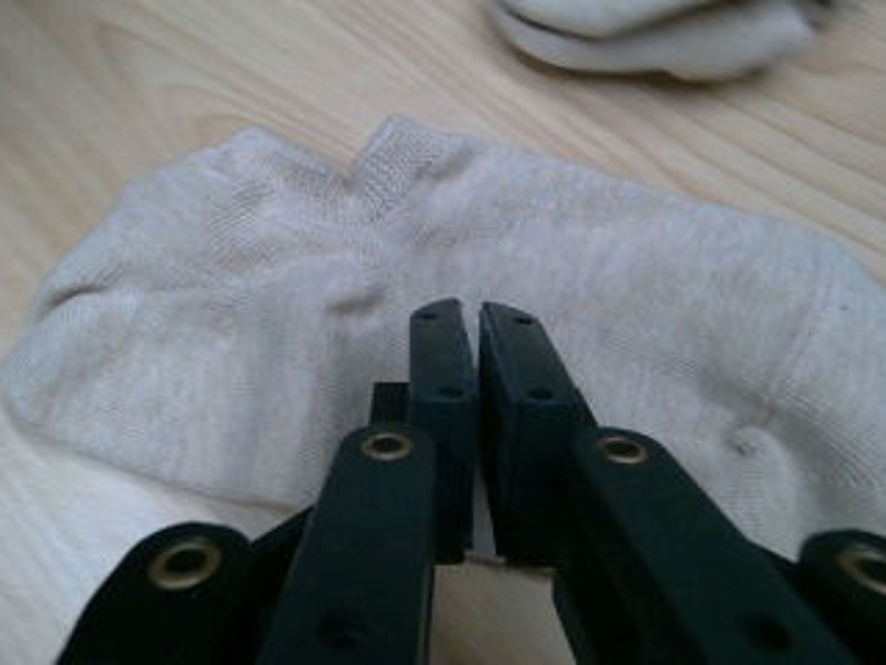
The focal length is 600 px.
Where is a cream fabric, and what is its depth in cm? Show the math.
Pixel: (704, 40)
Endpoints: (508, 40), (812, 40)
Size in pixels = 812 - 508 = 304 px
Real size: about 7.0 cm
Depth = focal length * real size / size in pixels = 600 * 7.0 / 304 = 13.8 cm
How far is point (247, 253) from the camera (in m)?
0.12
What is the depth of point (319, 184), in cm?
11.8
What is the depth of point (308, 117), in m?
0.14
